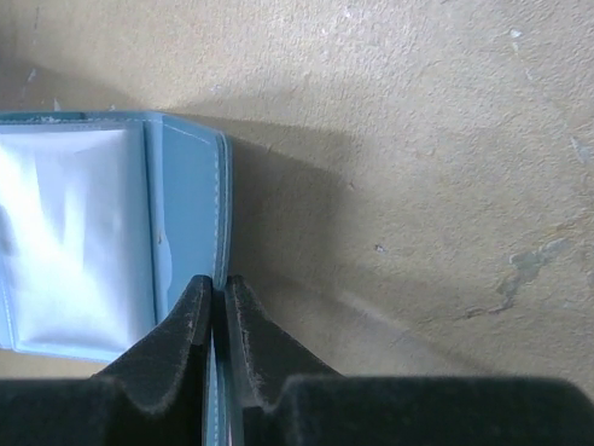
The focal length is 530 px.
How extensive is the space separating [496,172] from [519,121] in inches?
0.48

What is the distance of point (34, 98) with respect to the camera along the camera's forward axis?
0.222m

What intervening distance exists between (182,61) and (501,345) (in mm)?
126

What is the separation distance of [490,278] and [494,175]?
2.5cm

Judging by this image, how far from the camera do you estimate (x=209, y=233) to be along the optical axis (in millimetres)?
151

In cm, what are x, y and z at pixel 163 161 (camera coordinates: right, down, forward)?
(-4.6, -2.1, 17.7)

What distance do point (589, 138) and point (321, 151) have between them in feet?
0.207

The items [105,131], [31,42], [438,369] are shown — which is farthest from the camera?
[31,42]

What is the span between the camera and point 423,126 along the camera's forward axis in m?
0.134

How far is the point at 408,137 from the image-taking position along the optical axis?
13.7 cm

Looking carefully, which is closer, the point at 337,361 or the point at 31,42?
the point at 337,361

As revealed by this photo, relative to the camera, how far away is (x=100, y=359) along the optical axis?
0.200 metres

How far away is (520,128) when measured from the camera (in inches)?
4.85

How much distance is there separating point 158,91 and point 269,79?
1.87 inches

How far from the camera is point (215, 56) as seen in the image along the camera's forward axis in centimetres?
16.3

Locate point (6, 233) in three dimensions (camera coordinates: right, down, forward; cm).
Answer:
(-11.1, 0.4, 18.6)

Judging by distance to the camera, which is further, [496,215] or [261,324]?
[496,215]

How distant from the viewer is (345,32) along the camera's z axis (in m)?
0.139

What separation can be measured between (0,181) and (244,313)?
126mm

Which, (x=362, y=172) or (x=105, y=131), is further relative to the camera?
(x=105, y=131)

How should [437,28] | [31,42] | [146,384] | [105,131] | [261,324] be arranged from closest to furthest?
[146,384], [261,324], [437,28], [105,131], [31,42]

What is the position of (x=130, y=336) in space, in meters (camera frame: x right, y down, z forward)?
(-0.064, 0.044, 0.195)

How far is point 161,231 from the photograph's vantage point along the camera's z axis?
18.4cm
